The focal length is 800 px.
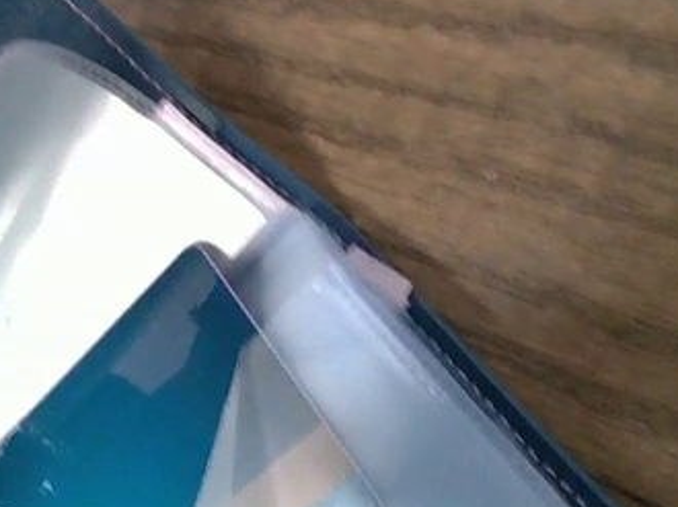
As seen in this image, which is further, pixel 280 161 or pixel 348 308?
pixel 280 161

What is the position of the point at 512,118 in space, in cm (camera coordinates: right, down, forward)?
(2.6, -2.0, 12.6)

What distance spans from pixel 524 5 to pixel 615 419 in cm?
6.2

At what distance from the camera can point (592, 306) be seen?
0.393 ft

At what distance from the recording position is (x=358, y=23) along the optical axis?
137mm

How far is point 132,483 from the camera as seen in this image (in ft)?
0.435

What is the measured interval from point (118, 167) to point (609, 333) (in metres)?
0.078

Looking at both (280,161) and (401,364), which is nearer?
(401,364)

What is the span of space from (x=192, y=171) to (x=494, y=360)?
56 mm

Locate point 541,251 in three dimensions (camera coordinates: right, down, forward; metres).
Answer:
(0.030, 0.000, 0.123)

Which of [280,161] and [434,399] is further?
[280,161]

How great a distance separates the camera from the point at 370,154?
13.5 centimetres

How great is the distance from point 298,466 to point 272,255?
0.109ft

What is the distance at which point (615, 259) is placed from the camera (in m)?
0.119

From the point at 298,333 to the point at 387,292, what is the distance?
0.048ft

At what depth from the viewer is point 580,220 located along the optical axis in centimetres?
12.1

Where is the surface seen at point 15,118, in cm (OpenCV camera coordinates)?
(-4.7, -2.0, 11.3)

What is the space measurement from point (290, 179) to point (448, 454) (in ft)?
0.166

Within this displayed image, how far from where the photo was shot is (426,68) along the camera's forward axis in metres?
0.132

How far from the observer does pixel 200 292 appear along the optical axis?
130 millimetres

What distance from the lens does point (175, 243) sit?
0.132m
